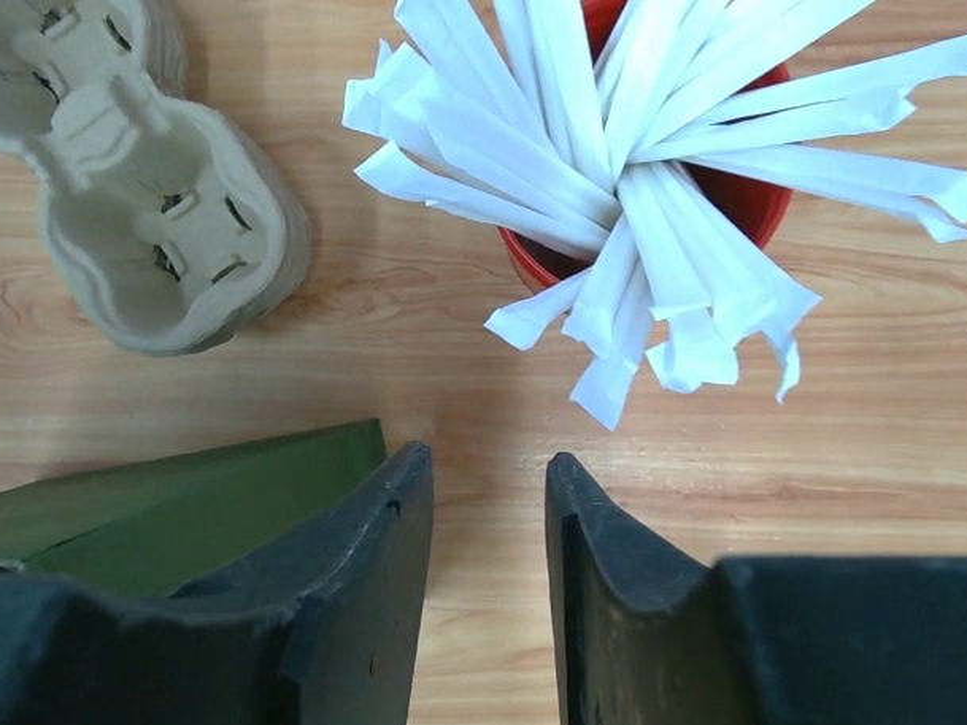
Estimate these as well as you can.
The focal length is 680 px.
fingertips → the grey pulp carrier seen at (118, 173) ... 27 centimeters
